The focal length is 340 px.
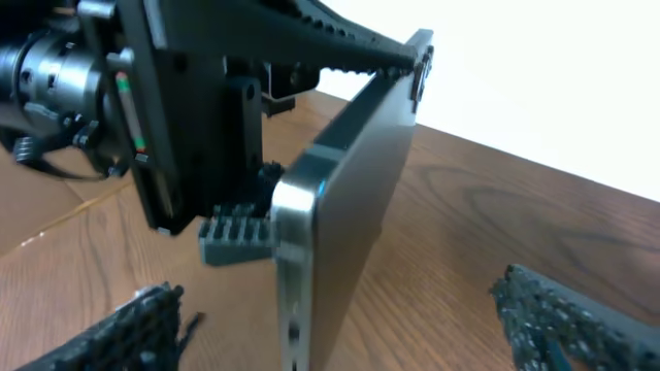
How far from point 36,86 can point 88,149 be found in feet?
0.11

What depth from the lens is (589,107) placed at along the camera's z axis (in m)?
0.37

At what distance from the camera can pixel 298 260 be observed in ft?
0.20

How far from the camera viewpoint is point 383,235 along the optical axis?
0.45 m

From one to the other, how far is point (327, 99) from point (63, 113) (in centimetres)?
73.8

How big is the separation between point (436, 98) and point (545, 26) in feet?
0.67

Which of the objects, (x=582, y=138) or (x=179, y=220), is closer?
(x=179, y=220)

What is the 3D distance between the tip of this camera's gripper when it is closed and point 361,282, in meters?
0.32

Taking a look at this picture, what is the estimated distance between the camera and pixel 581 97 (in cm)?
37.3

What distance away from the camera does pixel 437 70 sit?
1.717ft

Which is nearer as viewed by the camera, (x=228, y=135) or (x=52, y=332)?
(x=228, y=135)

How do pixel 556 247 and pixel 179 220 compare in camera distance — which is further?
pixel 556 247

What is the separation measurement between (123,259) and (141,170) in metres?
0.53

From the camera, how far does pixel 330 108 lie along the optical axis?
78.9cm

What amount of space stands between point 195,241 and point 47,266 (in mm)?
312

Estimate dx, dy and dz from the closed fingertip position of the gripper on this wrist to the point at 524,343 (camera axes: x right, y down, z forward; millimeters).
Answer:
(44, 1, -21)

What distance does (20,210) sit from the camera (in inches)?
26.79

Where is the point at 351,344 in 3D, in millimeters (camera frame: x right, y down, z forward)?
(25, 167, 346)

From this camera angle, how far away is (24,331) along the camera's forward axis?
0.49m

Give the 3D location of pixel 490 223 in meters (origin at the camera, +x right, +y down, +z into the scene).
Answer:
(0.204, 0.049, 0.415)

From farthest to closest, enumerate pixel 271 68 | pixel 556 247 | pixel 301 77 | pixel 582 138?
pixel 582 138
pixel 556 247
pixel 301 77
pixel 271 68

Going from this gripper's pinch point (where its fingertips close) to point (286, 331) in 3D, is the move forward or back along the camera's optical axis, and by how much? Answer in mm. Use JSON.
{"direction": "back", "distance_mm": 20}

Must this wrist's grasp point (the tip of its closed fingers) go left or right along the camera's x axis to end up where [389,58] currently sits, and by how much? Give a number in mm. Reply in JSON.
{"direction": "right", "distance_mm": 19}

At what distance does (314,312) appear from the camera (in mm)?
73

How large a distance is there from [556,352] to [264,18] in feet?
0.34

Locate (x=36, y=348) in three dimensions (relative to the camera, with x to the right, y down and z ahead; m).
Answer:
(-0.405, 0.230, 0.463)

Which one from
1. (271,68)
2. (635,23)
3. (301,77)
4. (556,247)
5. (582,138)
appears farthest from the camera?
(582,138)
